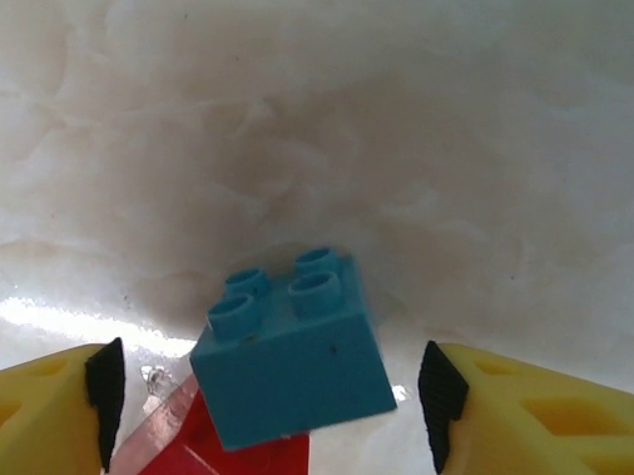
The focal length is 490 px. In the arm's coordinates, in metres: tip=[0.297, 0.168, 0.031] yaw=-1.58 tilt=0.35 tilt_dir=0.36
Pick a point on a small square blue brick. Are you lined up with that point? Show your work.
Small square blue brick: pixel (295, 359)
Where the gripper would land: (271, 368)
Error right in the picture ≈ 0.006 m
Error up in the picture ≈ 0.007 m
Picture right, in the arm's axes = (cos(yaw), sin(yaw)) = (cos(-1.58), sin(-1.58)) = (-0.009, -1.000)
Picture up, in the arm's axes = (-sin(yaw), cos(yaw)) = (1.000, -0.009)
Move = error right × picture right + error up × picture up = 0.006 × (-0.009, -1.000) + 0.007 × (1.000, -0.009) = (0.007, -0.006) m
New position = tip + move = (0.297, 0.168) + (0.007, -0.006) = (0.304, 0.162) m
Distance to move = √(0.007² + (-0.006)²) = 0.009 m
Lined up (within 0.02 m)? 0.009 < 0.02, so yes
